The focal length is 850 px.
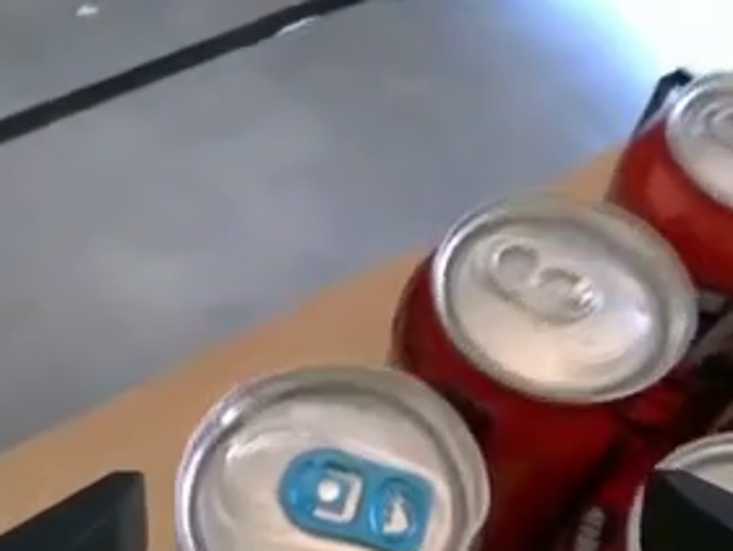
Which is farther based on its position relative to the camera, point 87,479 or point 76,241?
point 76,241

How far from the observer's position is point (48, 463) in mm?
282

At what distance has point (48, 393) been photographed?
4.300ft

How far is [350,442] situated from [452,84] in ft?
5.98

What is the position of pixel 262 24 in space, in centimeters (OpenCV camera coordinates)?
(-24.2, -56.7, 197.6)

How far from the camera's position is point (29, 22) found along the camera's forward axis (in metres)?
1.90

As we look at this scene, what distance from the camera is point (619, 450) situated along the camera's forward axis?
179mm

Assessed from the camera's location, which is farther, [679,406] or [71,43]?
[71,43]

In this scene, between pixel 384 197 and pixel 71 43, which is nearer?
pixel 384 197

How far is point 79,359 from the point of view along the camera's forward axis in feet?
4.46

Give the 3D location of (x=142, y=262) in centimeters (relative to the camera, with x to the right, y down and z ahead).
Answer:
(-40.4, -2.3, 150.3)

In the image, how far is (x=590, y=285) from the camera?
0.19 meters

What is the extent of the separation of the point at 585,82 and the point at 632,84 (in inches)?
4.16

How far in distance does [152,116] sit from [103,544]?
175.4 centimetres

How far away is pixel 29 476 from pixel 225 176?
4.658ft

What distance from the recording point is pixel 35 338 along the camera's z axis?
1376 millimetres

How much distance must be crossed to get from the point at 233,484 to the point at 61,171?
1614mm

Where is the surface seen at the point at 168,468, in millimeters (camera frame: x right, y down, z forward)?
(-69, 67, 283)

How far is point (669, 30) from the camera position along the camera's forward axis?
2118 mm

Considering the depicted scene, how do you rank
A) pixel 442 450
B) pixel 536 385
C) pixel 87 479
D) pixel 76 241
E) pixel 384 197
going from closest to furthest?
pixel 442 450 < pixel 536 385 < pixel 87 479 < pixel 76 241 < pixel 384 197

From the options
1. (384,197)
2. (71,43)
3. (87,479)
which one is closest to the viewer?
(87,479)

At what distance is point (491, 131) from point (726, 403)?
1.62 metres

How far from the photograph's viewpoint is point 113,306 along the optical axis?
56.52 inches
